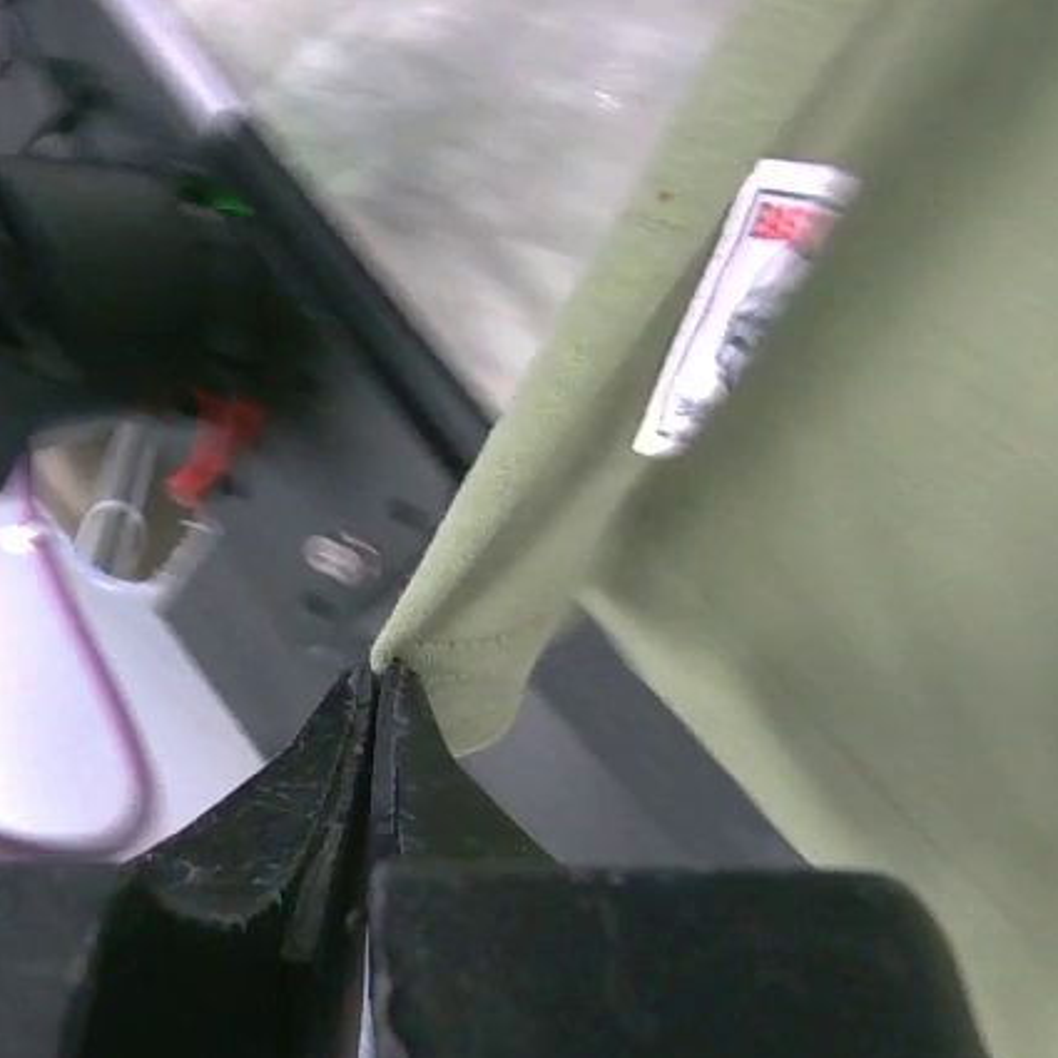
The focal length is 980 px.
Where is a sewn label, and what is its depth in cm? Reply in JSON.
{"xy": [780, 220], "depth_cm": 15.8}
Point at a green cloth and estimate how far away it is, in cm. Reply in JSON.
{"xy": [902, 588], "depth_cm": 17.7}
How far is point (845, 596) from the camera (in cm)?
18.3
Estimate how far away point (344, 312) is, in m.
0.24
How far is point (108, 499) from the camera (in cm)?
29.8
